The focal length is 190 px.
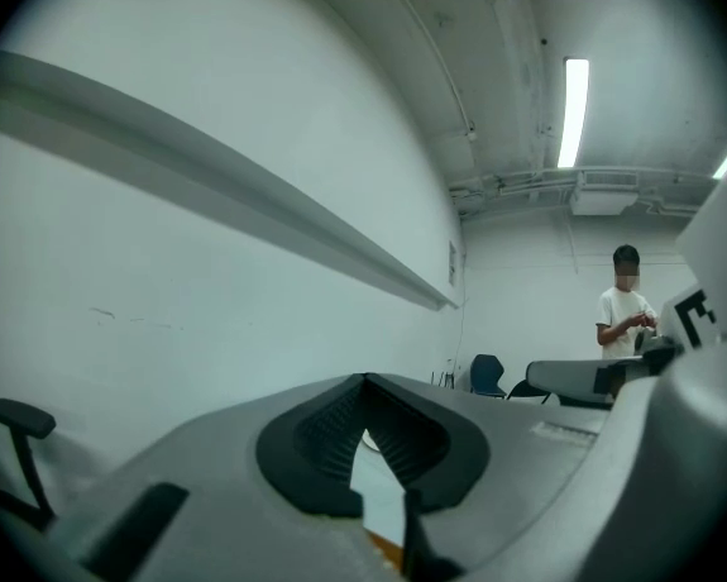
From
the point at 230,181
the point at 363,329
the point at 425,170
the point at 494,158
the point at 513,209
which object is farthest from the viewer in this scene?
the point at 513,209

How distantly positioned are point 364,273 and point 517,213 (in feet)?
10.168

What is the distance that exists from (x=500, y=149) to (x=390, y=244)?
2.188 metres

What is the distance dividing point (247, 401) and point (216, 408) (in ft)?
0.369

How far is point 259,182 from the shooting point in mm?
540

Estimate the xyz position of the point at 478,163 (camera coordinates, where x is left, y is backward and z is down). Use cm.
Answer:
(-151.0, -198.8, -163.4)

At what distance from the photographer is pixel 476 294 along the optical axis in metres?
2.711

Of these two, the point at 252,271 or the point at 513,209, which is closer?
the point at 252,271

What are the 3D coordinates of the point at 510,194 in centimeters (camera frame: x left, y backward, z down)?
(-221.8, -228.4, -143.1)

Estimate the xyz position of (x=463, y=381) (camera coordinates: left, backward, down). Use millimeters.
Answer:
(-1454, -2478, 1320)

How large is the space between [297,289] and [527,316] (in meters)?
2.964

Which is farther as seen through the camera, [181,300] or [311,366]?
[311,366]

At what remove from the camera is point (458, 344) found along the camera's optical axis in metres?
2.671

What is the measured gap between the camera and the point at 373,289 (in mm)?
1228

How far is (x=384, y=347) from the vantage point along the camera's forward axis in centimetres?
134.1

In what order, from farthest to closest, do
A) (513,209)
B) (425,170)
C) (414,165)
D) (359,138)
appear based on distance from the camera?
(513,209), (425,170), (414,165), (359,138)

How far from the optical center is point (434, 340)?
2.267 meters

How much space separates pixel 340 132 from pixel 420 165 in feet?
3.552

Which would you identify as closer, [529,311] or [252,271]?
[252,271]

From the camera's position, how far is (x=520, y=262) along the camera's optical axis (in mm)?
2404

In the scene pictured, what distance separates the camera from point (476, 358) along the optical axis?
7.613 feet

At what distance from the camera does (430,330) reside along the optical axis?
7.024ft

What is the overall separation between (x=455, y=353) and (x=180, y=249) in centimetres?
313.2
